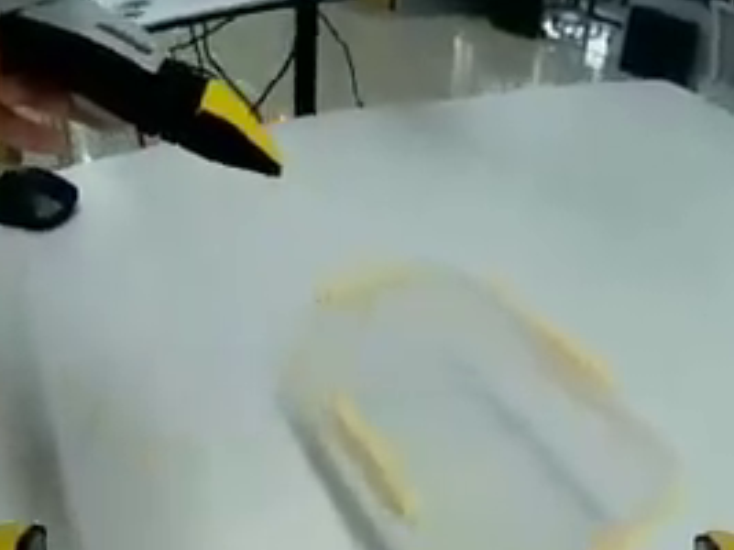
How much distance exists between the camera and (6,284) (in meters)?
0.38

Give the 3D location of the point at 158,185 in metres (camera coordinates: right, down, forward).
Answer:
(-0.192, -0.081, 0.504)

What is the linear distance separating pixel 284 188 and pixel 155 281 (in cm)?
16.4

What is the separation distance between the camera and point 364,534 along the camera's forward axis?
25.5 centimetres

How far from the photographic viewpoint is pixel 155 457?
27.7 centimetres

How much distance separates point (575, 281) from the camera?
428mm

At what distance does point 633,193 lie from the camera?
1.847 feet

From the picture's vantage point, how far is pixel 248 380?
327mm

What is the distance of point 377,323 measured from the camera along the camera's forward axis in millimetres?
377

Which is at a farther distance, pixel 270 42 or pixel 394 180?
pixel 270 42

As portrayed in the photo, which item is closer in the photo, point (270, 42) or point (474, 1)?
point (270, 42)

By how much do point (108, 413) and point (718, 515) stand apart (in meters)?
0.35

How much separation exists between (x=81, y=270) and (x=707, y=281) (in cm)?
51.1

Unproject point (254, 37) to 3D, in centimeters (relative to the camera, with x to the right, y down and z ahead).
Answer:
(-75.7, -159.8, 362.0)

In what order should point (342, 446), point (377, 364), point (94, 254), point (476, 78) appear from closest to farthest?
point (342, 446), point (377, 364), point (94, 254), point (476, 78)

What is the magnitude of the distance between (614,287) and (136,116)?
365 mm

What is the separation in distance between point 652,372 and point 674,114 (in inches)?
25.23

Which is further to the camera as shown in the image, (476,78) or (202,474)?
(476,78)

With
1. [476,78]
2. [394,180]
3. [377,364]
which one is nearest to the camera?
[377,364]

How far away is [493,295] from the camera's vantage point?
409 millimetres

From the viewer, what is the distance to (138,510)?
25.2cm

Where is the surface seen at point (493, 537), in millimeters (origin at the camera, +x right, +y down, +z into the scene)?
(61, 127, 256)
